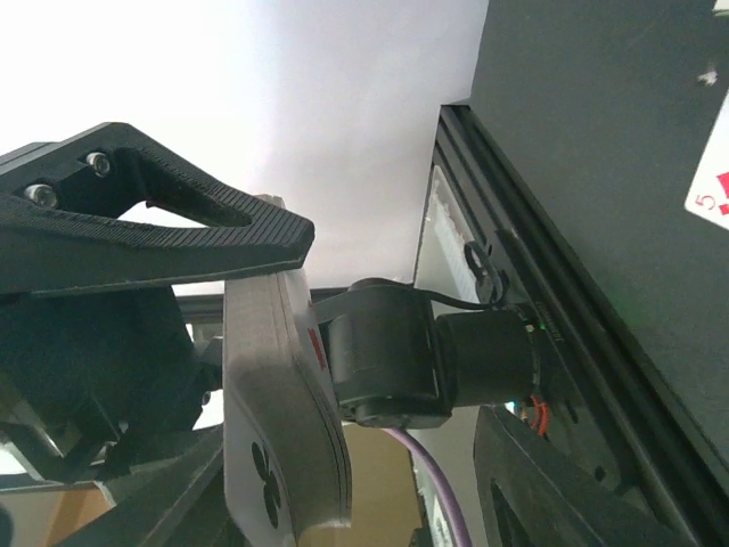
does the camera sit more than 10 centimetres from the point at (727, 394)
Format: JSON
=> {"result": true}
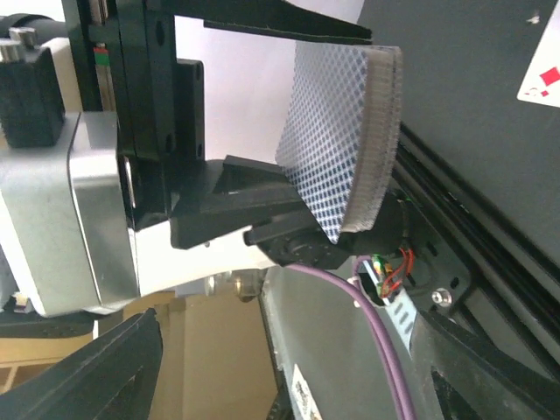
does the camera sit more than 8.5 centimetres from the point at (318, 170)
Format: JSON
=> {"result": true}
